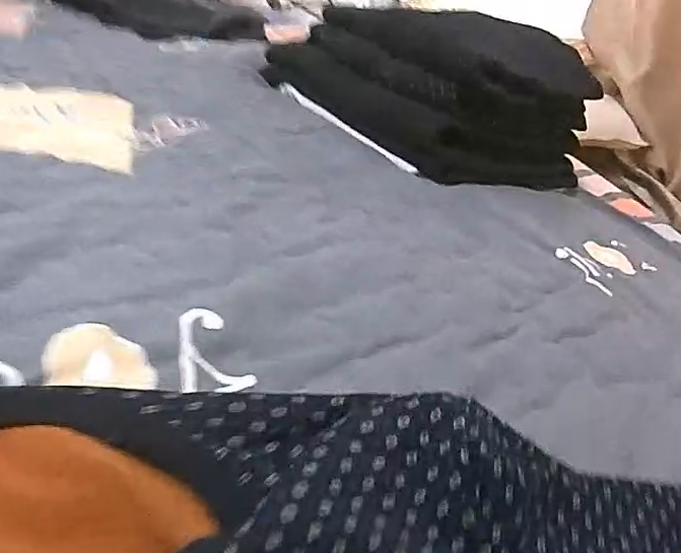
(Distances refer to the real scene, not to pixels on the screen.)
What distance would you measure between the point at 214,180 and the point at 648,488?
41.1 centimetres

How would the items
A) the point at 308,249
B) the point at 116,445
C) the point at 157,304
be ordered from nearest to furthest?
1. the point at 116,445
2. the point at 157,304
3. the point at 308,249

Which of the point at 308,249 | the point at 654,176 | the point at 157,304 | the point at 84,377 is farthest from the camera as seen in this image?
the point at 654,176

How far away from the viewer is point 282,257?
517 millimetres

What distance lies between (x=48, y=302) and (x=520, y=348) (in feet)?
0.974

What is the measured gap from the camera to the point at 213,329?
1.358ft

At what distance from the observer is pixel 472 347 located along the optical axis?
47.6 cm

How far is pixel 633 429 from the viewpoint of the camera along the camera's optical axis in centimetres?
45.1

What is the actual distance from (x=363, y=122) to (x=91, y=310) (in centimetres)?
51.3

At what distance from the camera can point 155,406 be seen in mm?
326

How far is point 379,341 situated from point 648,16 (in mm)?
1305

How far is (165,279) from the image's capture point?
45.3cm

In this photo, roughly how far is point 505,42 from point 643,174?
883 mm

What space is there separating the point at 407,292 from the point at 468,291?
0.182 ft

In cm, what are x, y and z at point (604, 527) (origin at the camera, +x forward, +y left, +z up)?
(32.9, -12.8, -11.1)

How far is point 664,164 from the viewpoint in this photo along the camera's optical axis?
61.01 inches

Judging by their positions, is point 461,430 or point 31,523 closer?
point 31,523

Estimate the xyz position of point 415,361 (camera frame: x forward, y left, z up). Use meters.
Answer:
(0.445, -0.045, -0.049)

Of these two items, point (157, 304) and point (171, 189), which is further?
point (171, 189)

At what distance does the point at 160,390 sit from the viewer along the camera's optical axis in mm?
337

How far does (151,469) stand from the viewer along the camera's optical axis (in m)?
0.294

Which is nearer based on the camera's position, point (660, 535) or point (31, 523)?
point (31, 523)

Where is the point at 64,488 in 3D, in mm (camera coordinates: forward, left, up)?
(272, 106, -81)
